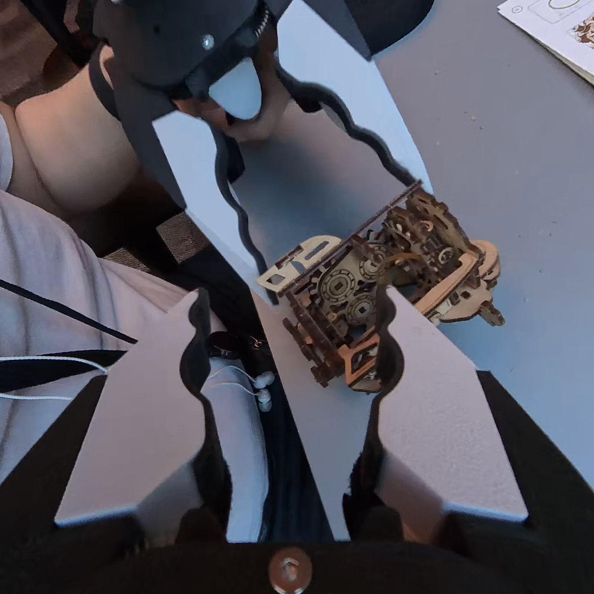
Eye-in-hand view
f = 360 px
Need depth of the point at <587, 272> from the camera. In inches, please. approx. 7.8 in
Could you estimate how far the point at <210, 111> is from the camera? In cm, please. approx. 21.6 cm
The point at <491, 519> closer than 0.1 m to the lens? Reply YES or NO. YES
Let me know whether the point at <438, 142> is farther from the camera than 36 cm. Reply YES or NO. NO
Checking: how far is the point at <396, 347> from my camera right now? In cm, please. approx. 9.9 cm
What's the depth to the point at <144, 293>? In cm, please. approx. 31.3 cm
